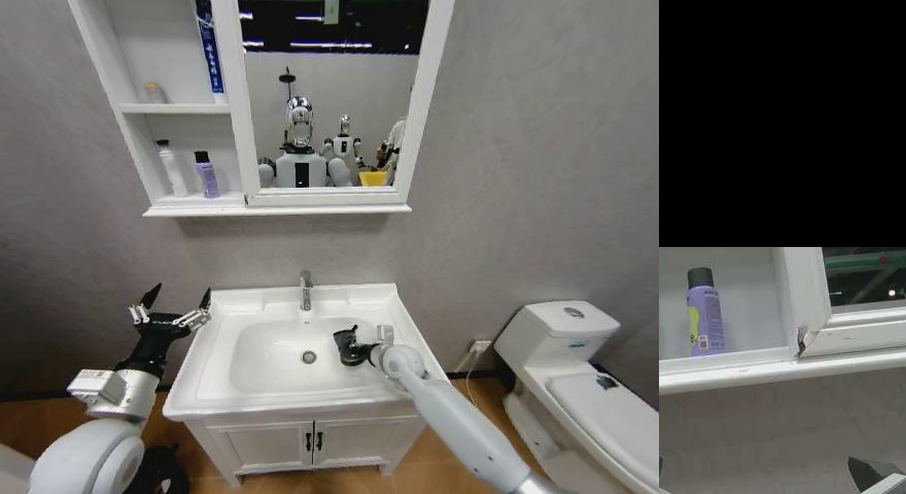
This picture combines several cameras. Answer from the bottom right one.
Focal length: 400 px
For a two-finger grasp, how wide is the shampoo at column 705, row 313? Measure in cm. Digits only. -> 4.1
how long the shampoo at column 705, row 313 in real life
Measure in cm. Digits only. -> 12.0
